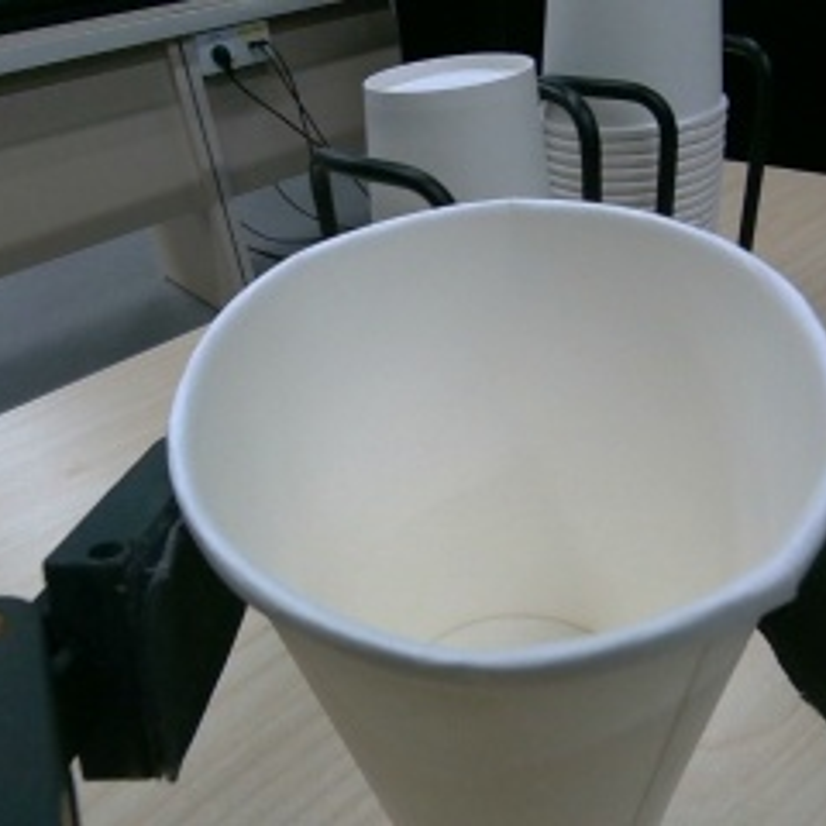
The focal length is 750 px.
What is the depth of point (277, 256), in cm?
223.7
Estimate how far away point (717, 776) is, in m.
0.187
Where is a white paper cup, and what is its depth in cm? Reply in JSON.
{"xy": [452, 108], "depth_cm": 21.4}
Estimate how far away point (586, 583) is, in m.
0.133
